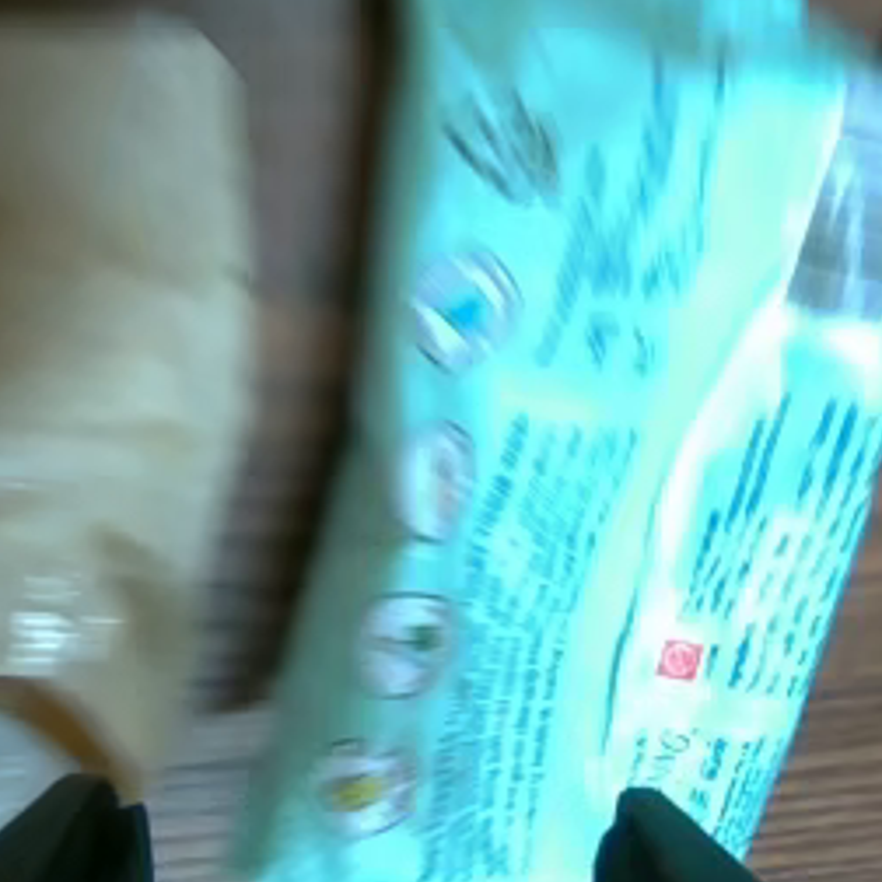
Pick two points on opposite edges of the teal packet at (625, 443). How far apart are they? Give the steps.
True size ≈ 6.2 cm
Edges: (357, 396), (871, 487)
Apparent size = √((871 - 357)² + (487 - 396)²) = 522 px
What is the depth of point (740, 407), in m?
0.129
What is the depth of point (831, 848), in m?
0.197
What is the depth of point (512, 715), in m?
0.138
